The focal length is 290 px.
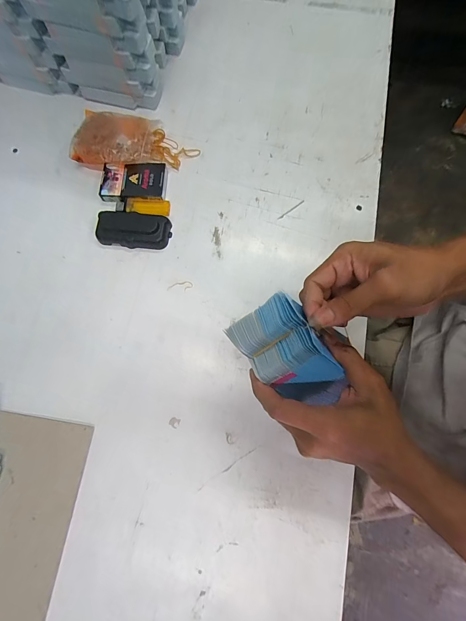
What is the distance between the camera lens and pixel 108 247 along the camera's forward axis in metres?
0.439

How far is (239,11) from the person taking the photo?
576mm

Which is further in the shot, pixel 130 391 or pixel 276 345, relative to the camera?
pixel 130 391

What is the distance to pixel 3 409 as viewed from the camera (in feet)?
1.227

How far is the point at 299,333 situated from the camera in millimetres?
247

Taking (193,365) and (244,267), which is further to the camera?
(244,267)

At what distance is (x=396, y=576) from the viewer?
0.879 metres

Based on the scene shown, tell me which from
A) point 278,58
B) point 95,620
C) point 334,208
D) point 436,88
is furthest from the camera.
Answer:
point 436,88

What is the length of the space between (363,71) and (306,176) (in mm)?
246

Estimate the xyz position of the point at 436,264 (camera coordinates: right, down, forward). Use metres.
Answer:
(0.156, -0.036, 0.226)

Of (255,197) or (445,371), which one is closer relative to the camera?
(445,371)

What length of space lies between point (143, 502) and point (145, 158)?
47.8 centimetres

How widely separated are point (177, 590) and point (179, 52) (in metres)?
0.815

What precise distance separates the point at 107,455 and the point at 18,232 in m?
0.355

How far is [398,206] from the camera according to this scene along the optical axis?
119.9 cm

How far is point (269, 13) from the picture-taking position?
575 millimetres

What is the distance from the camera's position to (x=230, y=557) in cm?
33.9

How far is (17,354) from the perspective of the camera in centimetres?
40.2

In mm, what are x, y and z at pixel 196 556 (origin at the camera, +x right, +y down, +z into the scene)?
(-42, 284, 338)

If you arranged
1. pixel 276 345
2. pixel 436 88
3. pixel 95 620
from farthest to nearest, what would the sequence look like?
pixel 436 88 > pixel 95 620 > pixel 276 345

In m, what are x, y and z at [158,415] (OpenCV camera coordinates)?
(-0.096, 0.136, 0.379)

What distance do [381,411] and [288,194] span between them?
13.61 inches

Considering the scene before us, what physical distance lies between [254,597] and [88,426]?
0.908ft
